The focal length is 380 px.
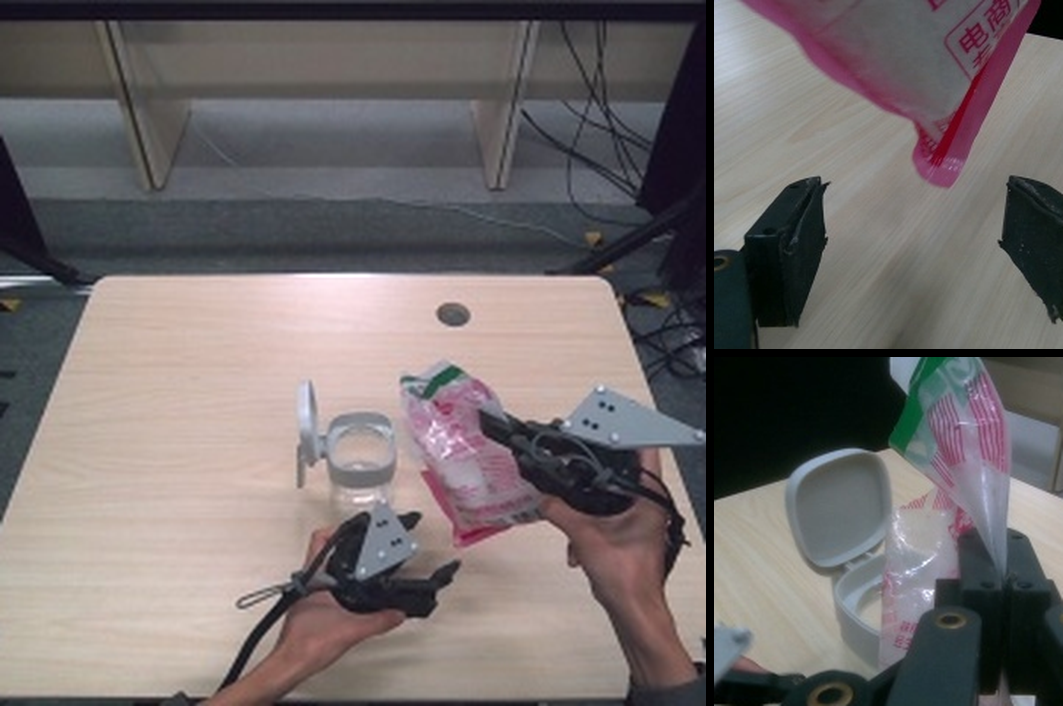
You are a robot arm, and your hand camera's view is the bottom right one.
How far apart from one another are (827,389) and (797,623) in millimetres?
767

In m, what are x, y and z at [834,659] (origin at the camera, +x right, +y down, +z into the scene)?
(-0.044, 0.110, 0.340)

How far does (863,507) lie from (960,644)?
0.223 metres

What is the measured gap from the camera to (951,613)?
7.3cm

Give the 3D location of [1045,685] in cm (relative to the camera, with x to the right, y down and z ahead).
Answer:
(3.0, 3.0, 7.0)

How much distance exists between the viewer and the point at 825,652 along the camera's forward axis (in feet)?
1.139

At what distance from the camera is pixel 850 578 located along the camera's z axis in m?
0.270

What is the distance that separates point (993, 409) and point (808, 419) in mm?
952

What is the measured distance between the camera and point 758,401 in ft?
3.049

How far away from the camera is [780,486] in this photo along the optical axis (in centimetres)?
61.4

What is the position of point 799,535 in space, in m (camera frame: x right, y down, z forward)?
(-0.054, 0.003, 0.251)

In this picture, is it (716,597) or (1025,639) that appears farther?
(716,597)

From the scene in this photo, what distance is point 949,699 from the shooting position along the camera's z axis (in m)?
0.053

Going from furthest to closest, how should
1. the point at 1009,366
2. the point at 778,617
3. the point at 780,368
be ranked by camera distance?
the point at 1009,366, the point at 780,368, the point at 778,617

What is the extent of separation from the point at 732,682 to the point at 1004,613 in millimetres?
175

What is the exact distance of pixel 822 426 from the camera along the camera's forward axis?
40.69 inches

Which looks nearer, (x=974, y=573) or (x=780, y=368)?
(x=974, y=573)

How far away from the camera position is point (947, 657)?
0.201ft

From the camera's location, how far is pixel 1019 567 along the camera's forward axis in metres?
0.087

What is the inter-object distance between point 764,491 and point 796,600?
25.3 centimetres

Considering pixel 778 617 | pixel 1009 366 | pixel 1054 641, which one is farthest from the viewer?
pixel 1009 366

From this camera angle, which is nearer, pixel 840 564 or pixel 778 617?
pixel 840 564

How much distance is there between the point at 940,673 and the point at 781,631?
338 mm
